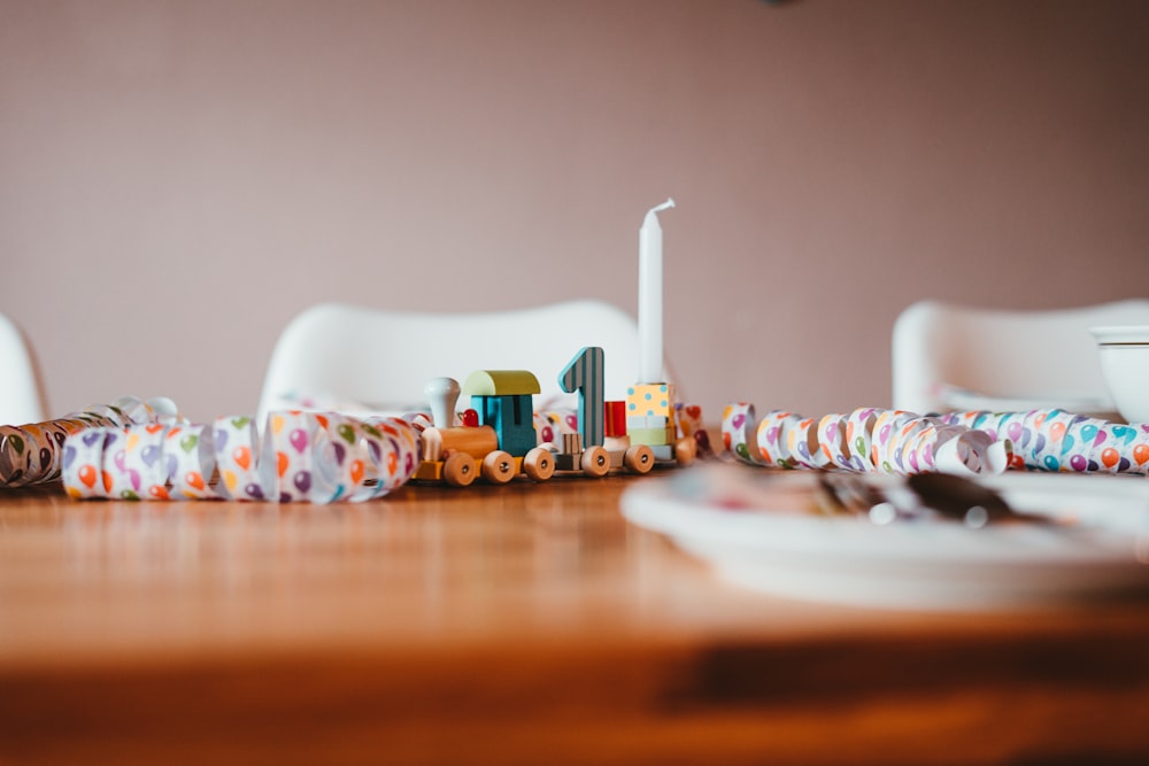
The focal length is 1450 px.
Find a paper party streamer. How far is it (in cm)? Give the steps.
Pixel: (244, 459)
Opposite edges: (61, 463), (416, 456)
Size in the image = √((416 - 61)² + (463 - 456)²) = 355 px
Real size ≈ 20.4 cm
Depth = focal length · real size / size in the image = 1450 · 20.4 / 355 = 83.3 cm
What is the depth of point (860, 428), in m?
0.930
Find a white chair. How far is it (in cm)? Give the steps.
Pixel: (437, 348)
Opposite edges: (268, 365), (637, 338)
Size in the image = √((637 - 268)² + (365 - 338)²) = 370 px
Real size ≈ 40.5 cm
Depth = focal length · real size / size in the image = 1450 · 40.5 / 370 = 158.7 cm
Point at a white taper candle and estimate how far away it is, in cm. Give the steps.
Pixel: (652, 295)
Opposite edges: (647, 383), (656, 206)
Size in the image = √((656 - 647)² + (383 - 206)²) = 177 px
Real size ≈ 12.7 cm
Depth = focal length · real size / size in the image = 1450 · 12.7 / 177 = 104.0 cm
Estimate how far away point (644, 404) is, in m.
1.034
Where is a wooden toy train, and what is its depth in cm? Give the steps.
Pixel: (517, 436)
Opposite edges: (423, 432), (692, 436)
Size in the image = √((692 - 423)² + (436 - 432)²) = 269 px
Real size ≈ 18.0 cm
Depth = focal length · real size / size in the image = 1450 · 18.0 / 269 = 97.0 cm
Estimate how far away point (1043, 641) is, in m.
0.574
